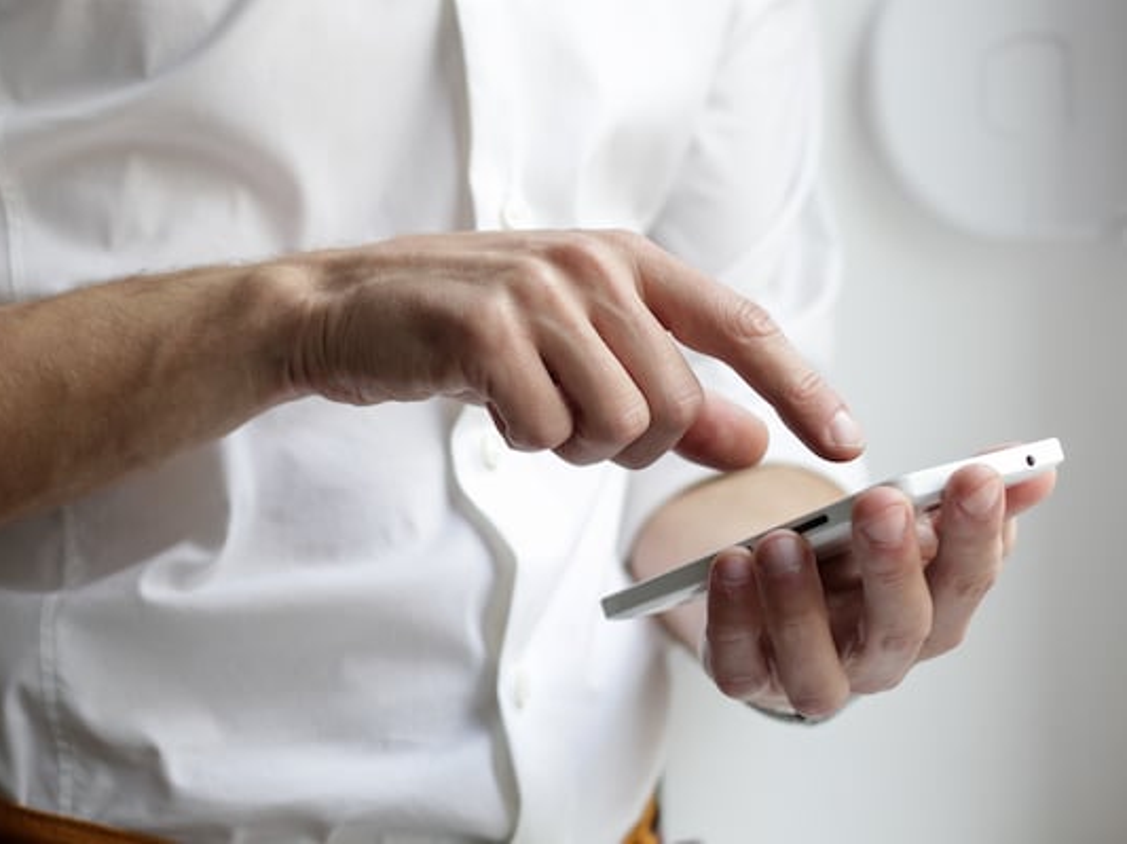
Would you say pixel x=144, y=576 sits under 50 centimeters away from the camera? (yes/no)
no
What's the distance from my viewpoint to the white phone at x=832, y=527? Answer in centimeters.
about 67.1 centimeters
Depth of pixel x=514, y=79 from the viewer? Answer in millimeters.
about 786 millimeters
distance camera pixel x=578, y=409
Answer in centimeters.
about 62.7 centimeters
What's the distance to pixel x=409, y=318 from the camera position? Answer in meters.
about 0.629 meters
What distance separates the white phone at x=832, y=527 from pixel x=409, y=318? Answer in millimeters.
about 133 millimeters
